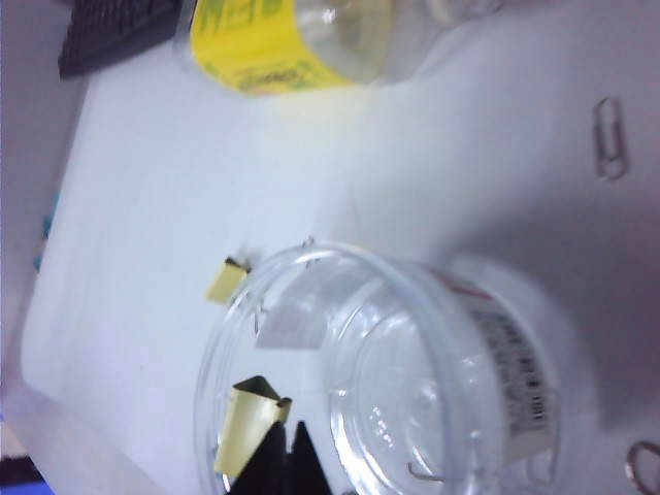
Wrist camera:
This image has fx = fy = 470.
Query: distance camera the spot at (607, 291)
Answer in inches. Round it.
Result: Close to 6in.
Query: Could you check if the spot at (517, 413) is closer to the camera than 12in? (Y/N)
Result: Y
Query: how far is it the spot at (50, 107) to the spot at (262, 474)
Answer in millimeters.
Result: Somewhere around 722mm.
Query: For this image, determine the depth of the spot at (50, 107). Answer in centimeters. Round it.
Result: About 65cm.
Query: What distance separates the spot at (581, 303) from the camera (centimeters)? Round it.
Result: It's 15cm away.
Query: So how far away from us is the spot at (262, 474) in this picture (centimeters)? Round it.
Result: 8cm.
